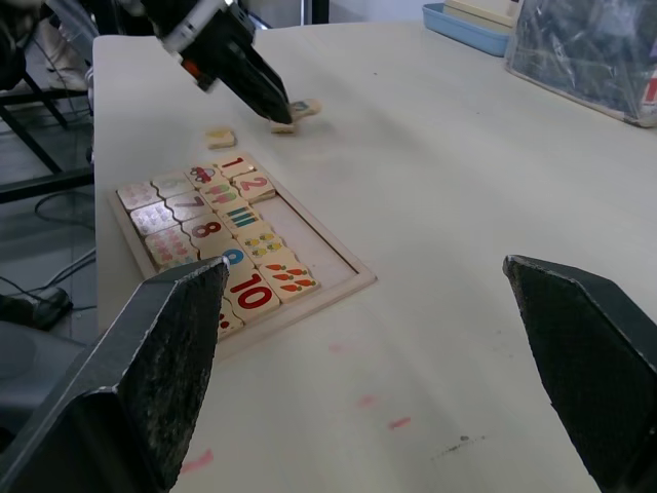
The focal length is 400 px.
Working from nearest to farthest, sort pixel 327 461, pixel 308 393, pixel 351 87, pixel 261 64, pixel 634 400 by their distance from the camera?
1. pixel 634 400
2. pixel 327 461
3. pixel 308 393
4. pixel 261 64
5. pixel 351 87

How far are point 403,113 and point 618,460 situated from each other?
45.9 centimetres

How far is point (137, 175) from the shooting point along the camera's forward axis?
359mm

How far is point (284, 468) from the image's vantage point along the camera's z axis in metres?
0.180

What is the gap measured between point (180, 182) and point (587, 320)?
33.0 centimetres

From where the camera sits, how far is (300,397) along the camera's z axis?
0.205m

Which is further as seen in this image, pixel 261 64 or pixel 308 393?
pixel 261 64

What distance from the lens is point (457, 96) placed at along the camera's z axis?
0.533m

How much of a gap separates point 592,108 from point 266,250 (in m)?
0.484

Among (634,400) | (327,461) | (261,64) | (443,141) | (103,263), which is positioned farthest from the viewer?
(443,141)

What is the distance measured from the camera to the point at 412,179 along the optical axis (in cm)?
37.0

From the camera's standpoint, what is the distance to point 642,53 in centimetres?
45.2

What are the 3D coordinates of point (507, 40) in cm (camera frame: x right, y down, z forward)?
(29.0, -33.1, 64.9)

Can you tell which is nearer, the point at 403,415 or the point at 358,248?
the point at 403,415

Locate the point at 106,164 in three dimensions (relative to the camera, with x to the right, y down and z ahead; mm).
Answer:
(-206, -74, 372)

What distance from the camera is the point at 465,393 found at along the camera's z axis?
8.28 inches

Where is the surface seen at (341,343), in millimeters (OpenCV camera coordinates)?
(7, 56, 232)

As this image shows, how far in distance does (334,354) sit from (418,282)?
0.081 m

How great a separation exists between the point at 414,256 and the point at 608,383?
226mm

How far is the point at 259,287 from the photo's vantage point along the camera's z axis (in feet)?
0.840

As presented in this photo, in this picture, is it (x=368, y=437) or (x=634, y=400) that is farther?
(x=368, y=437)

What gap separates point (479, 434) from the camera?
194mm

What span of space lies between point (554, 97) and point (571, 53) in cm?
5.5
